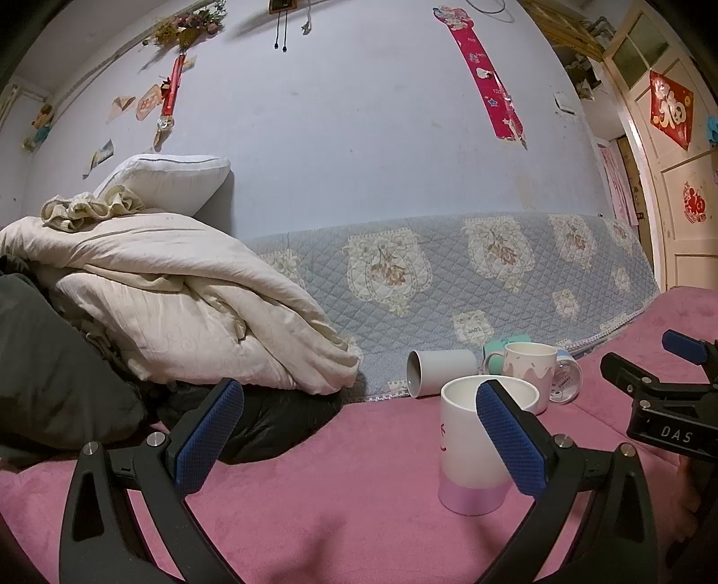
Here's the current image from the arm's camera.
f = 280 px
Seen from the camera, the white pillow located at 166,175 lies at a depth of 409mm.
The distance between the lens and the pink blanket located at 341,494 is 211mm.
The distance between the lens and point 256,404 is 300mm.
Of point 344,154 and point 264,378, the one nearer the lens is point 264,378.
